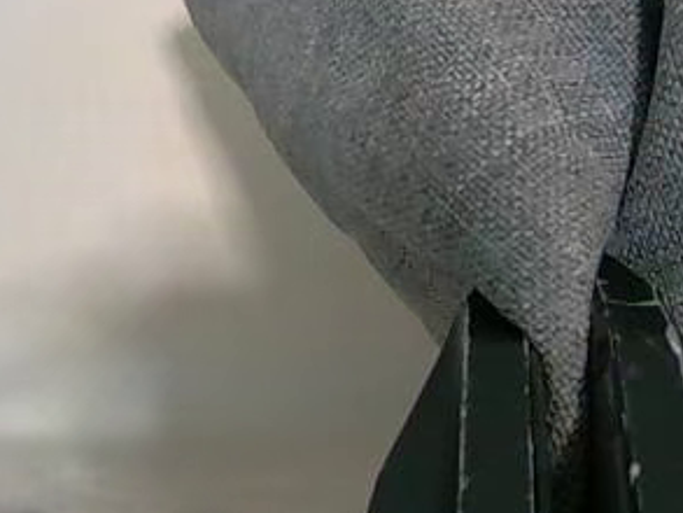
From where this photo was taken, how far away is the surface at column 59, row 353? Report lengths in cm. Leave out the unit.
35.3
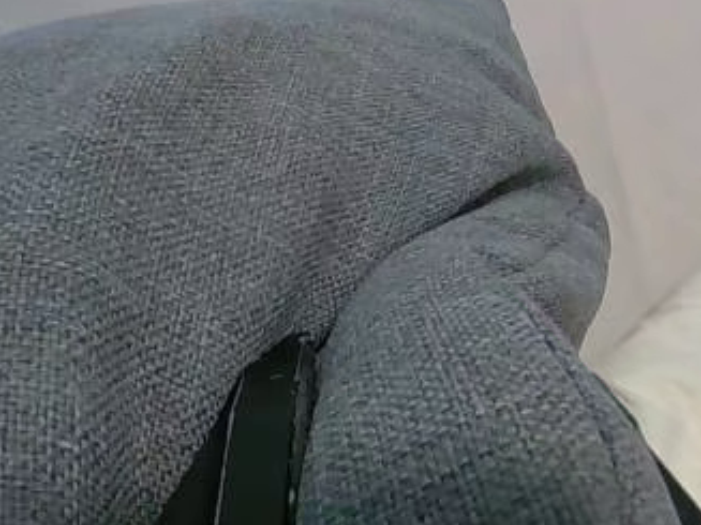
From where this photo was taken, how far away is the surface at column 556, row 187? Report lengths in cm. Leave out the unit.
16.1
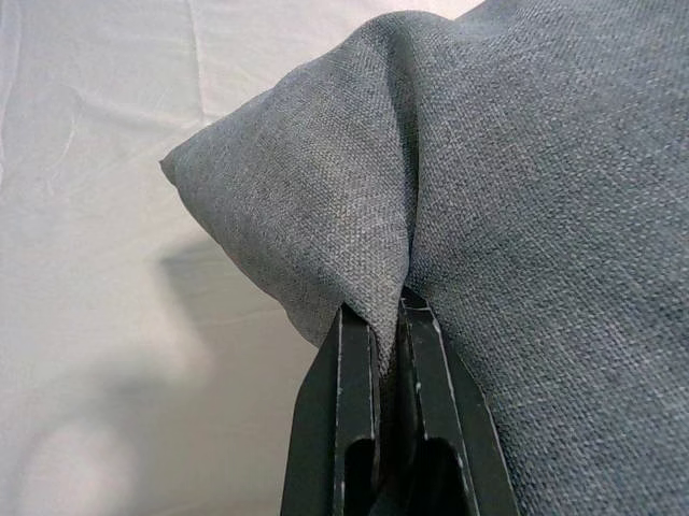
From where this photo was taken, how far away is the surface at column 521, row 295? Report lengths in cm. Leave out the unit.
8.4
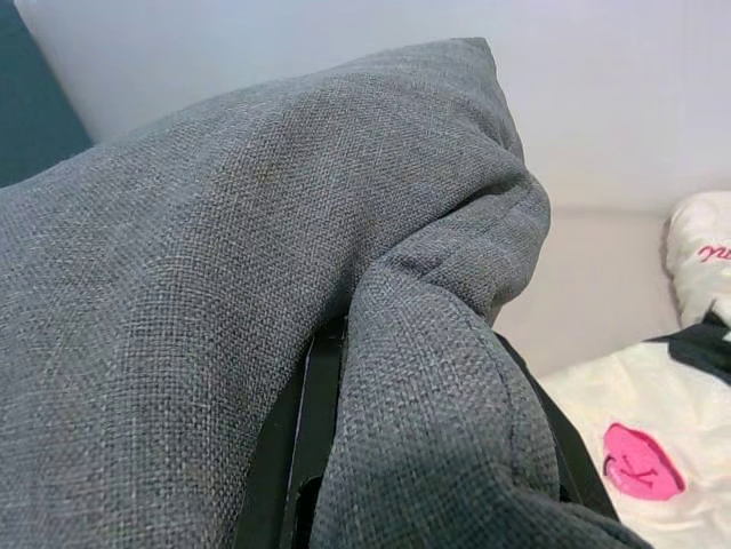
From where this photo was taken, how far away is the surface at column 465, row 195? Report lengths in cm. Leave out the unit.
12.1
